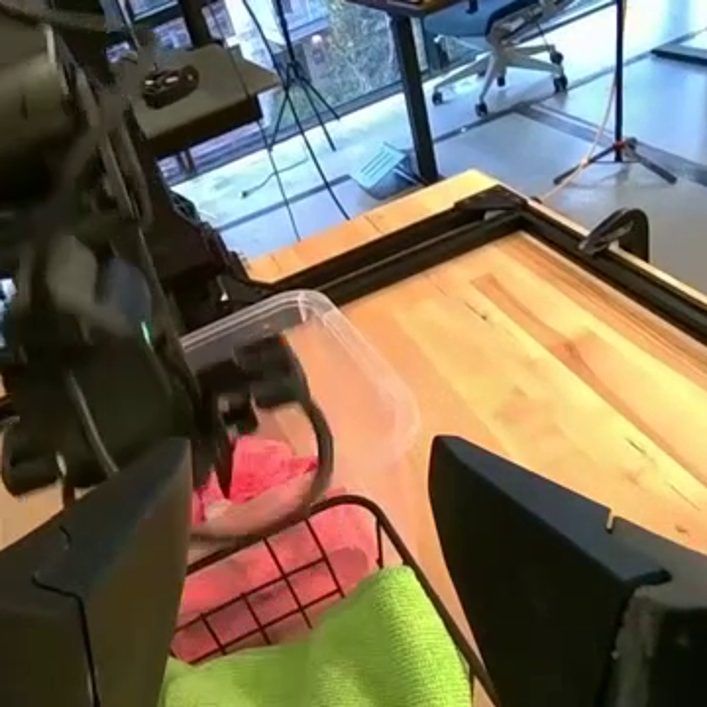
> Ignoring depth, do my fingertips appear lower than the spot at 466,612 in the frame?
No.
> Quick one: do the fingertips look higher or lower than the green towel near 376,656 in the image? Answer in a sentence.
The fingertips are higher in the image.
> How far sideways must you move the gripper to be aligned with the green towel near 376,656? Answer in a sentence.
The lateral offset of the green towel near 376,656 from the gripper fingertips is 37 mm right.
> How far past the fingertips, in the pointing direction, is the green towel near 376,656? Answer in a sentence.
Looking down the gripper's axis, the fingertips are behind the green towel near 376,656 by 107 mm.
